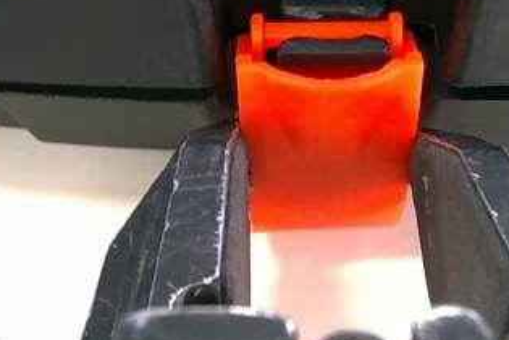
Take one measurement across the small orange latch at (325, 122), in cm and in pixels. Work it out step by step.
Real size ≈ 2.6 cm
Edges: (240, 123), (419, 121)
Apparent size = √((419 − 240)² + (123 − 121)²) = 179 px
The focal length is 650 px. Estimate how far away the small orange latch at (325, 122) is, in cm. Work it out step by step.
Distance = focal length × real size / apparent size = 650 × 2.6 / 179 = 9.4 cm
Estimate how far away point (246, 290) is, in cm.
7.5
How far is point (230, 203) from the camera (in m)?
0.07
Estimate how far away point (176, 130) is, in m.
0.11
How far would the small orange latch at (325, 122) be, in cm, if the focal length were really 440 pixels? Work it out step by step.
Distance = focal length × real size / apparent size = 440 × 2.6 / 179 = 6.4 cm
